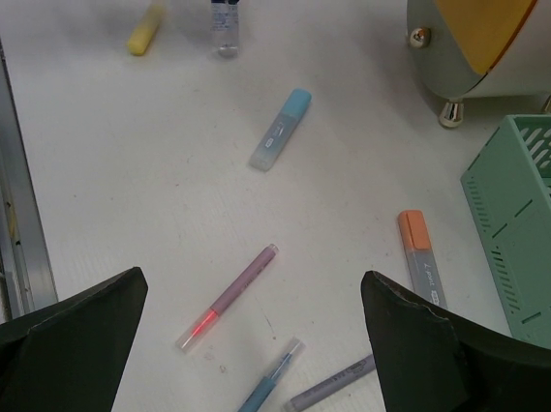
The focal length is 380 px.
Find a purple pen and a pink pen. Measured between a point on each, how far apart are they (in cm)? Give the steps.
Purple pen: at (331, 382), depth ≈ 29.0 cm
Pink pen: at (229, 294), depth ≈ 32.4 cm
Difference across the image ≈ 10.3 cm
Depth difference = 32.4 - 29.0 = 3.4 cm
Total distance = √(difference across the image² + depth difference²) = √(10.3² + 3.4²) = 10.8 cm
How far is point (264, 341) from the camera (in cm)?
31.1
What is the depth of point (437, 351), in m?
0.087
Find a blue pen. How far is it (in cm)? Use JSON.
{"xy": [249, 406], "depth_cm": 28.0}
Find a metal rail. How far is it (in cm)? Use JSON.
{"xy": [2, 184], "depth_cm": 40.0}
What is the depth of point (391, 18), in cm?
54.2
